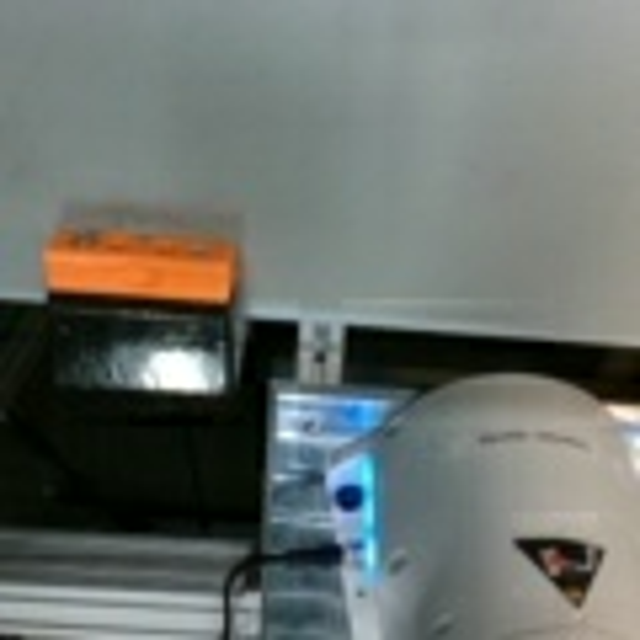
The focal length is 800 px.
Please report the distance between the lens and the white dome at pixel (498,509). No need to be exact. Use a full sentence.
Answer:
The image puts the white dome at pixel (498,509) at a depth of 344 mm.
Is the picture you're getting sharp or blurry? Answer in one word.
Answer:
Blurry
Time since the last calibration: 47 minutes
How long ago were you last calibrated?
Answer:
I was last calibrated 47 minutes ago.
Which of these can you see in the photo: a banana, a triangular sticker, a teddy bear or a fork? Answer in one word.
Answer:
Sticker
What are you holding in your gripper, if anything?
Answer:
I can't see a gripper holding anything in this view.
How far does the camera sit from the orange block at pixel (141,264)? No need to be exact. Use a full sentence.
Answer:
Seen from the camera, the orange block at pixel (141,264) lies at a depth of 250 mm.
